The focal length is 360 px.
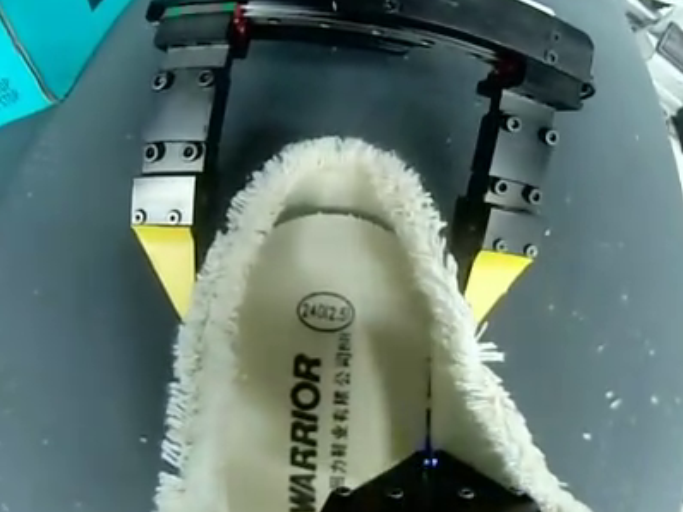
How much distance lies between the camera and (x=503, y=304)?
0.143 m

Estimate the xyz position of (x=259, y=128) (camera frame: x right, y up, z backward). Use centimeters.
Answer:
(-3.6, 5.4, -14.5)

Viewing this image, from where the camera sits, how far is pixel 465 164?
157 mm

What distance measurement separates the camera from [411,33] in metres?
0.087

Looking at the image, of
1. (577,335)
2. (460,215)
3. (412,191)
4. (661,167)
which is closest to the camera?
(412,191)

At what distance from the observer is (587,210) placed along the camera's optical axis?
165 mm

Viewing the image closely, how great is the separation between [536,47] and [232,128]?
0.116 meters

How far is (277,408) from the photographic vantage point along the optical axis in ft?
0.320

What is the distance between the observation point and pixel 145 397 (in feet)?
0.376

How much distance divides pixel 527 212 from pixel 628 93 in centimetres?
24.0

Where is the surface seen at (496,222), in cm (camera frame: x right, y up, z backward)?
(4.5, 1.1, -10.1)

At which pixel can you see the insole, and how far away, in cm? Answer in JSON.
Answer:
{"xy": [320, 423], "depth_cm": 9.8}

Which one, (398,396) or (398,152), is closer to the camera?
(398,396)

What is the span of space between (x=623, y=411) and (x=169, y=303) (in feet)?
0.748

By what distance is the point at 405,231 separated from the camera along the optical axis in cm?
9.7

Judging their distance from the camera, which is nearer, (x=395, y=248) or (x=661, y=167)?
(x=395, y=248)

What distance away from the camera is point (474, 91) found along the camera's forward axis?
6.70 inches

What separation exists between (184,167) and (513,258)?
0.101m
